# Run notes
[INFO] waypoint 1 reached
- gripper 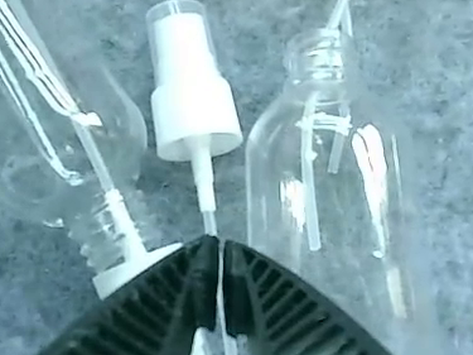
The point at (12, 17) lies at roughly 6.7 in from the camera.
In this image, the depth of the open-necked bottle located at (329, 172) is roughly 6.1 in.
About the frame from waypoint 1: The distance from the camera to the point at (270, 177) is 6.2 in.
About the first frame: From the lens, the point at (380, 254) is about 6.0 in away.
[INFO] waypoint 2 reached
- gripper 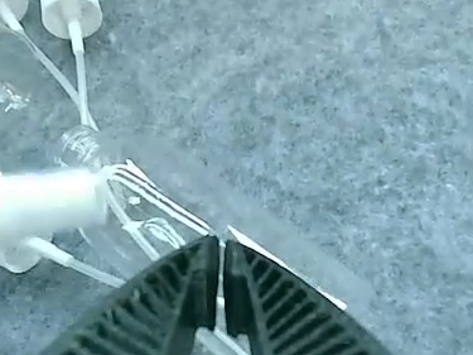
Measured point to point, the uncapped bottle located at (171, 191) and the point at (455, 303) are 3.9 in apart.
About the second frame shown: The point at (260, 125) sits 8.1 in from the camera.
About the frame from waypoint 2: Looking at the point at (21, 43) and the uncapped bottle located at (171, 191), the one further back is the point at (21, 43).
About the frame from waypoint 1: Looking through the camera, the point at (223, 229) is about 6.1 in away.
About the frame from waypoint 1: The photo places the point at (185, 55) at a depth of 5.9 in.
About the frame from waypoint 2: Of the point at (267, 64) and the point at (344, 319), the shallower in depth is the point at (344, 319).
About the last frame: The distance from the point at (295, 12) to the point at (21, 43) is 4.5 in.
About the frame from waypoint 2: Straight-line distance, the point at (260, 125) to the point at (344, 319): 4.5 in.
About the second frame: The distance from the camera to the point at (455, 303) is 6.8 in.
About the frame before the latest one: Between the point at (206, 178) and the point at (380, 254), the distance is 2.0 in.
